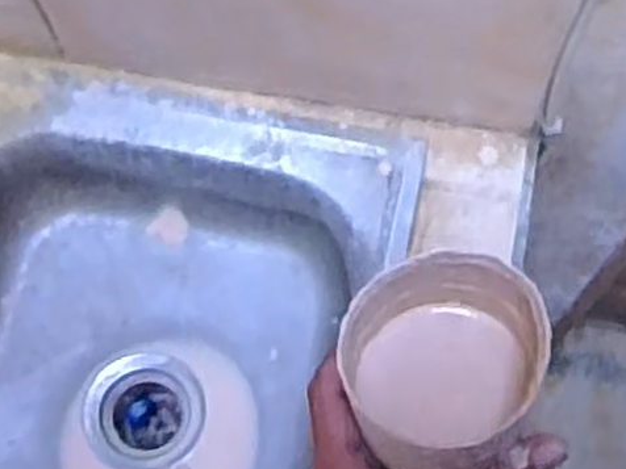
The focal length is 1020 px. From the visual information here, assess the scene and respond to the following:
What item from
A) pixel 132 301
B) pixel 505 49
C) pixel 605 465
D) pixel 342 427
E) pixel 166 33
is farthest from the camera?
pixel 605 465

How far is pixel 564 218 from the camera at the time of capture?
3.577 ft

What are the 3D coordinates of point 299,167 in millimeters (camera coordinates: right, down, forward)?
(-11, -55, 845)

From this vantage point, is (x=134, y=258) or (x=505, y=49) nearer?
(x=505, y=49)

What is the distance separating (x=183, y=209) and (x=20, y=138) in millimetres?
156

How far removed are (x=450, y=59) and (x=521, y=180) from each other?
12.7 centimetres

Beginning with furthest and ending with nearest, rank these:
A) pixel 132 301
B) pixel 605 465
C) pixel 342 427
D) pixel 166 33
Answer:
pixel 605 465 > pixel 132 301 > pixel 166 33 > pixel 342 427

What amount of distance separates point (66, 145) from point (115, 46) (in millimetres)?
94

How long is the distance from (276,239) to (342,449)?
0.46 m

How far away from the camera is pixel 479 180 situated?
0.85m

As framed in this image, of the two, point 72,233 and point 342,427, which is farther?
point 72,233

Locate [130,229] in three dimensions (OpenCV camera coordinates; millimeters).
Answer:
(-169, -5, 953)

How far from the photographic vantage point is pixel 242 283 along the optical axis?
0.93 meters

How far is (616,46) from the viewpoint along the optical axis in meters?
0.73

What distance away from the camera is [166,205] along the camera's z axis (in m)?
0.94

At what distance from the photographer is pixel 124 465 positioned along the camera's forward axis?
89.3 cm

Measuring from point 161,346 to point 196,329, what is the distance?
0.116 ft

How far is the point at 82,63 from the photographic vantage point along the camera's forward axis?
882mm

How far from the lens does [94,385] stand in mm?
913

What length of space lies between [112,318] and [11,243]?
4.43 inches

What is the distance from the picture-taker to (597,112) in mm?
826

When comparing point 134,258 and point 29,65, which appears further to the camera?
point 134,258

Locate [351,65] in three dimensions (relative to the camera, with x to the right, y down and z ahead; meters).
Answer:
(0.032, -0.138, 0.830)
